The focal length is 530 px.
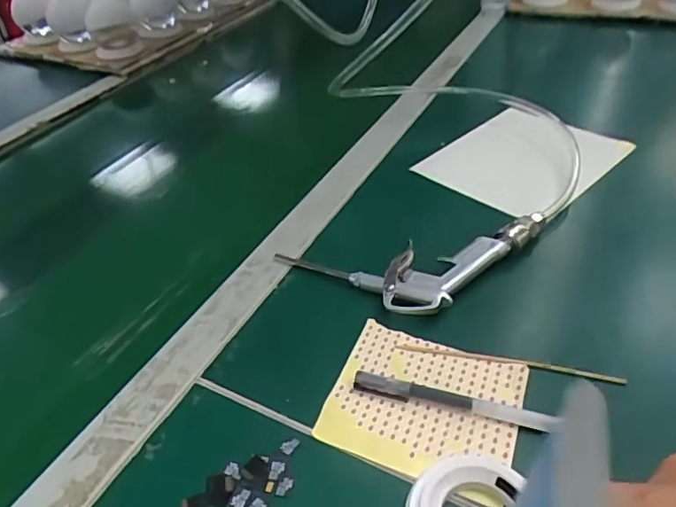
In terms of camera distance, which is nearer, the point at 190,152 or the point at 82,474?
the point at 82,474

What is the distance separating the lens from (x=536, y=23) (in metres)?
0.880

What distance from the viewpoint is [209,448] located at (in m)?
0.317

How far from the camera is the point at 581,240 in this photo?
1.227 metres

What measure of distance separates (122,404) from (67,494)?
0.063 meters

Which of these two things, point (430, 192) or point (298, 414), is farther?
point (430, 192)

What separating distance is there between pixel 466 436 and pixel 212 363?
0.569ft

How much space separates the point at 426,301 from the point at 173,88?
702mm

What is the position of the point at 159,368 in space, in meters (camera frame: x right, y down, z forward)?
(-0.125, 0.081, 0.367)

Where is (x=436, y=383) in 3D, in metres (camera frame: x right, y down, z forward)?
(0.064, 0.085, 0.352)

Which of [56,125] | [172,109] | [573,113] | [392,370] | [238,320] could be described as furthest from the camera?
[573,113]

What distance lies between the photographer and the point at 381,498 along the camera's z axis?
29.5cm

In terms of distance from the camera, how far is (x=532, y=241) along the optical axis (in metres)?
0.443

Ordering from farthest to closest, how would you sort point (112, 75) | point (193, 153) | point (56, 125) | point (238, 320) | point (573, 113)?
point (573, 113) → point (193, 153) → point (112, 75) → point (56, 125) → point (238, 320)

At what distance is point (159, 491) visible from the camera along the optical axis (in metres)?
0.299

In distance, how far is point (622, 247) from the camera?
1.287 m

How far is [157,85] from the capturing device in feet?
2.902

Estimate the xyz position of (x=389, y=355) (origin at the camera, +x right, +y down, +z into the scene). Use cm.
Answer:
(3.5, 7.1, 37.0)

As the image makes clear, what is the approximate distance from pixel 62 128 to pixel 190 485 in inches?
23.88

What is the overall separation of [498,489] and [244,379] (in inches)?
6.58

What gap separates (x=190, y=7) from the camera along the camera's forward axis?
992 millimetres

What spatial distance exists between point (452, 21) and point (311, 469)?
625 mm

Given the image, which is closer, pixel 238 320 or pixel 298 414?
pixel 298 414
